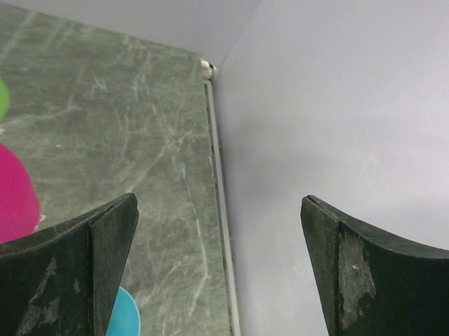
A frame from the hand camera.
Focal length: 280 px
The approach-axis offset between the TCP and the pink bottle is 2 centimeters.
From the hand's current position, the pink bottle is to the left.
